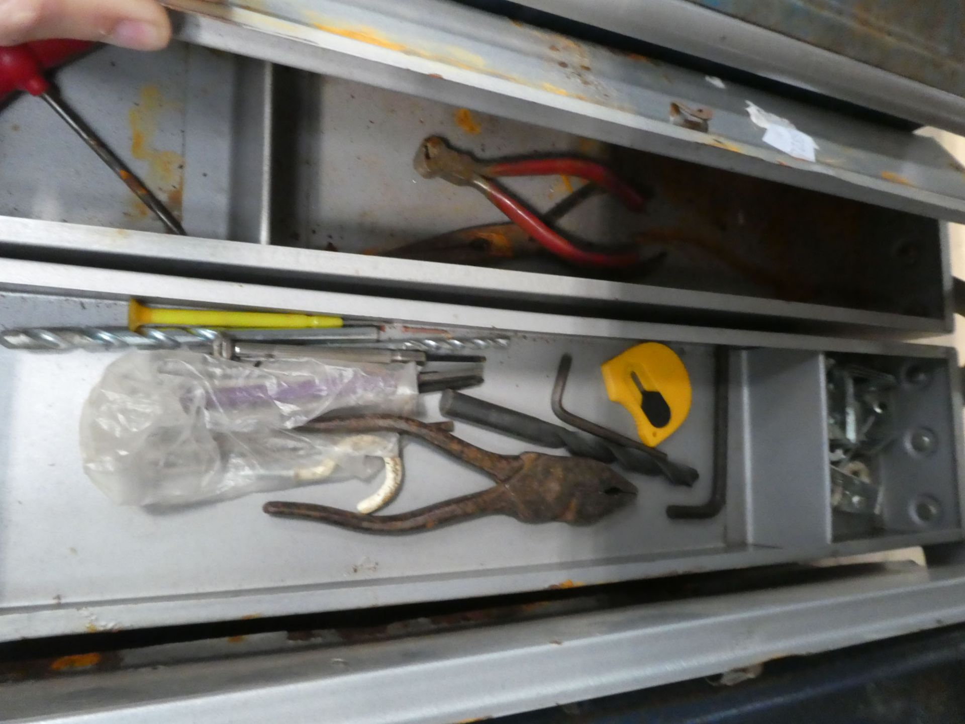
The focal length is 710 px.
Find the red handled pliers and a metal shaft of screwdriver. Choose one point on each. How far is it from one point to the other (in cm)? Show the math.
Red handled pliers: pixel (516, 209), depth ≈ 42.7 cm
Metal shaft of screwdriver: pixel (114, 162), depth ≈ 36.2 cm
Difference across the image ≈ 20.7 cm
Depth difference = 42.7 - 36.2 = 6.5 cm
Distance = √(difference across the image² + depth difference²) = √(20.7² + 6.5²) = 21.7 cm
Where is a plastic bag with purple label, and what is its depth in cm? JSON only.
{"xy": [230, 426], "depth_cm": 34.2}
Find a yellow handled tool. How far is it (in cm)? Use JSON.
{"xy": [224, 319], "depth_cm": 33.4}
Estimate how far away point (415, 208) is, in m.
0.432
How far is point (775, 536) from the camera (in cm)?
46.2
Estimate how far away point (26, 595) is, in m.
0.321
